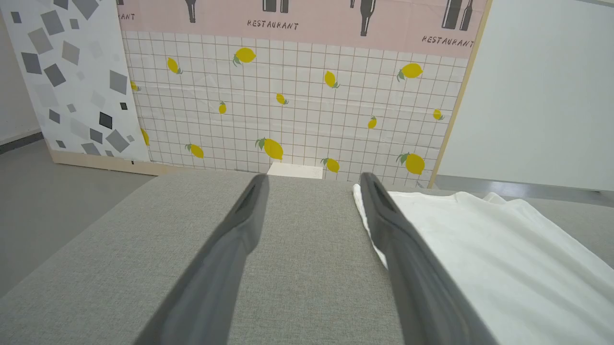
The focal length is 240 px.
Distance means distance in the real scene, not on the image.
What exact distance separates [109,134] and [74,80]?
0.828 ft

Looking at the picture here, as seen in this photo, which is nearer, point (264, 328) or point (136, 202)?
point (264, 328)

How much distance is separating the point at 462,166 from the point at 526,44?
55.8cm

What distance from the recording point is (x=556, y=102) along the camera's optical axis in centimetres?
96.0

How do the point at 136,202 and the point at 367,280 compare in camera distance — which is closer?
the point at 367,280

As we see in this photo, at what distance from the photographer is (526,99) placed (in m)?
0.968

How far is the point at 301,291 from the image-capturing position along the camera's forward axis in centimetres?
25.6

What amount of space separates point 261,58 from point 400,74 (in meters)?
0.501

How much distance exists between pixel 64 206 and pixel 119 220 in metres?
0.897

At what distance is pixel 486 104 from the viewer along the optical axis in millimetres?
994

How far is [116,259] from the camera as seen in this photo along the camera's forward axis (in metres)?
0.280

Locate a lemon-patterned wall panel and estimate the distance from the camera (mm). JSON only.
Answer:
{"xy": [288, 96], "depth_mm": 895}

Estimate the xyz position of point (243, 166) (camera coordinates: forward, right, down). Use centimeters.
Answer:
(105.4, -27.8, 1.0)

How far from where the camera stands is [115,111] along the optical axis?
0.989 metres

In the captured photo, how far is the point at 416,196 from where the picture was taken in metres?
0.433

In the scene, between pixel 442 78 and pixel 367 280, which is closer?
pixel 367 280

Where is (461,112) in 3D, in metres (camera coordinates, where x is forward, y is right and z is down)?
(1.012, 0.683, -0.227)

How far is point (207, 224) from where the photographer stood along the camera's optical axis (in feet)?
1.122
